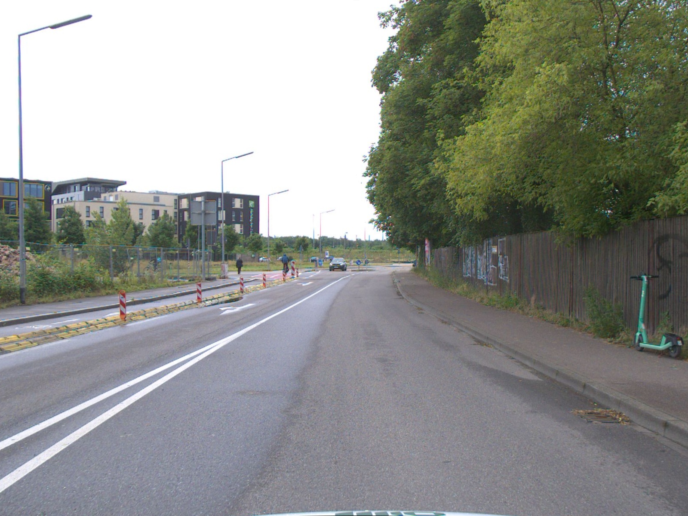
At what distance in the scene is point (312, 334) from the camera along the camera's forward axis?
589 inches

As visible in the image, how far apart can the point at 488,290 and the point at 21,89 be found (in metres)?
16.7

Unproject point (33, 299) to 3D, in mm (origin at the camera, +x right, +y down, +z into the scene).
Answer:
(-10507, 1342, 23647)

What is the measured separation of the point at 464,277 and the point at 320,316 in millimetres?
12896

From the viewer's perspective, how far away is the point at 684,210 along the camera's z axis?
11807 mm

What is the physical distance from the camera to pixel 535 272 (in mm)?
18698

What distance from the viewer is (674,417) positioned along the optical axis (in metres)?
6.56

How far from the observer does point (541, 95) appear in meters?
10.0

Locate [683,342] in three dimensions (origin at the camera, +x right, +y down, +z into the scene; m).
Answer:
(5.09, 1.21, 10.33)

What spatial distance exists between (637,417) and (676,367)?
2702 mm

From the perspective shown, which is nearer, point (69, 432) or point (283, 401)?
point (69, 432)

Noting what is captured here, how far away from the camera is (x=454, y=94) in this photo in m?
18.0

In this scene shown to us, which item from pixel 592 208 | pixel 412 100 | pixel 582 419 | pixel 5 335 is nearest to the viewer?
pixel 582 419

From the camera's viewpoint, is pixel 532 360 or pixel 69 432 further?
pixel 532 360

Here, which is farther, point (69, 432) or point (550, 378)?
point (550, 378)

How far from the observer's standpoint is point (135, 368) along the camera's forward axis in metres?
9.85

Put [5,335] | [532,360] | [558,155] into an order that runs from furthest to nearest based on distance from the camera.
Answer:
[5,335], [558,155], [532,360]

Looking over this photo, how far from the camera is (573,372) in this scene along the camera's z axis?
9.26m

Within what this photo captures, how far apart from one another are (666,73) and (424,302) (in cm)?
1421

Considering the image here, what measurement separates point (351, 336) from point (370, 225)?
49.4 meters

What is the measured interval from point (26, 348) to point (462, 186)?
879cm

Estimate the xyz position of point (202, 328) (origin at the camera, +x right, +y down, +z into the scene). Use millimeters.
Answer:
(-3256, 1534, 16009)

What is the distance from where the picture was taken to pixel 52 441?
592 cm
